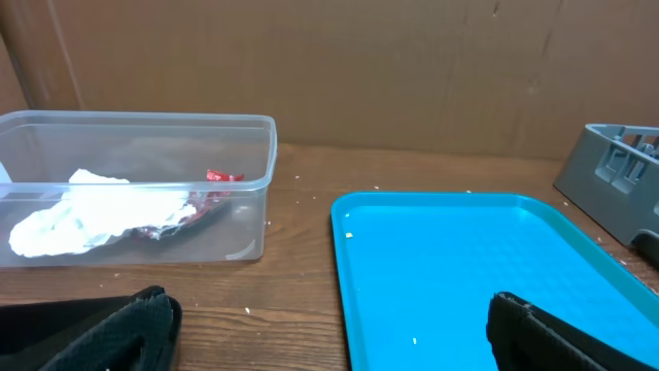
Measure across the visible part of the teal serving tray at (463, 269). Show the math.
True size ≈ 30.5 cm
Edge pixels: (339, 281), (638, 281)
Size in the image = 638 - 339 = 299 px
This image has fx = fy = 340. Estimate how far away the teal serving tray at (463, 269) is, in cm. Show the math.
Distance = focal length · true size / size in the image = 340 · 30.5 / 299 = 34.7 cm
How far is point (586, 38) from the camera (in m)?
0.524
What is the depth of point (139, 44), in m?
0.523
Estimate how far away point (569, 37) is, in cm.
52.3
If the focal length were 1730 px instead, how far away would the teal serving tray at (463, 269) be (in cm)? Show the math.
Distance = focal length · true size / size in the image = 1730 · 30.5 / 299 = 176.5 cm
